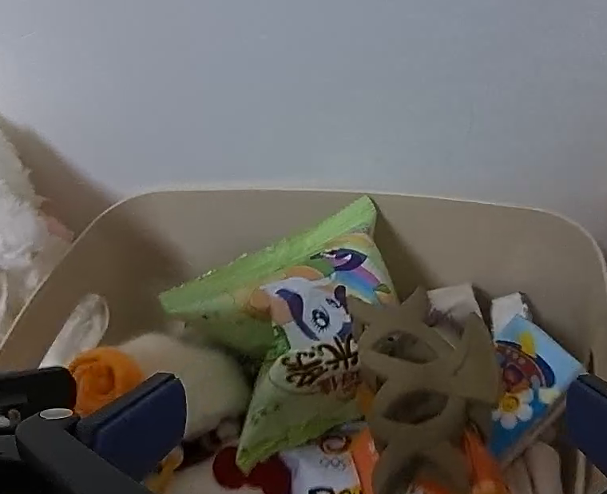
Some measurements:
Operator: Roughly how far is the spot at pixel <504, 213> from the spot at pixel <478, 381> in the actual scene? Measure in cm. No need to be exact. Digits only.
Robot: 12
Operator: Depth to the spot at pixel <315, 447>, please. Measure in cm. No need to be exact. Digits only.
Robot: 27
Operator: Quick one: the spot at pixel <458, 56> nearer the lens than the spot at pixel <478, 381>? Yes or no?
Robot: no
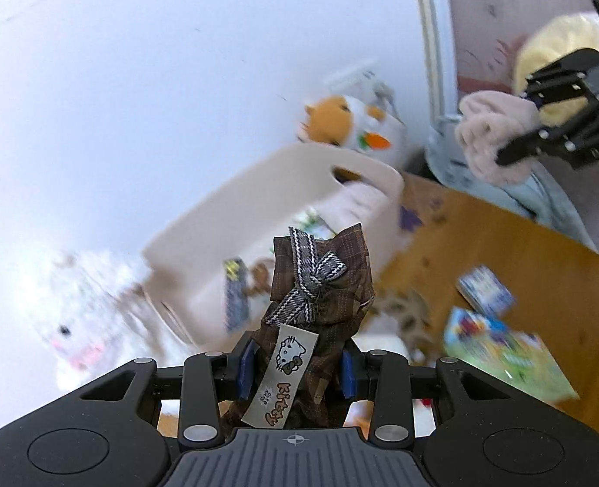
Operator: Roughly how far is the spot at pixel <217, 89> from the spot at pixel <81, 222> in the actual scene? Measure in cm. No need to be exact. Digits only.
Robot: 23
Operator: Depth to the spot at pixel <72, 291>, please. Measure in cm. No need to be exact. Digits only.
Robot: 24
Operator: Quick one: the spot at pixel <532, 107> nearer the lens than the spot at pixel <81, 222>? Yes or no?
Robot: yes
